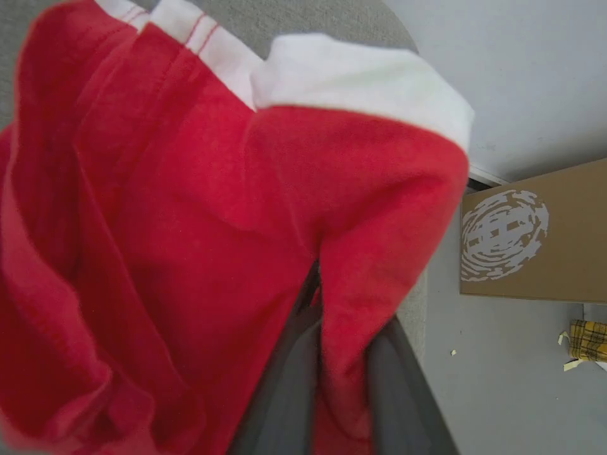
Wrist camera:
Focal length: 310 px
Prompt: How far from the camera would you say the grey floor at (x=496, y=391) is, in centimetres? Tell me briefly.
Response: About 69.4 cm from the camera.

Prompt: How far is the brown cardboard box at (x=602, y=240) from me, looking through this camera, in centimetres? Answer in a sentence.
Response: I'd estimate 46.3 cm.

Prompt: From the camera, how far is the spot at pixel (x=4, y=26), in centimetres? Tell me briefly.
Response: Looks like 13.6 cm.

Prompt: Checking: how far is the spot at pixel (x=131, y=229) from my camera right now, in centimetres? Tell me briefly.
Response: Somewhere near 14.8 cm.

Prompt: In the actual world, the spot at pixel (x=131, y=229) is how far from the grey floor at (x=496, y=391), in centimetres? Tell me briefly.
Response: Around 87.9 cm.

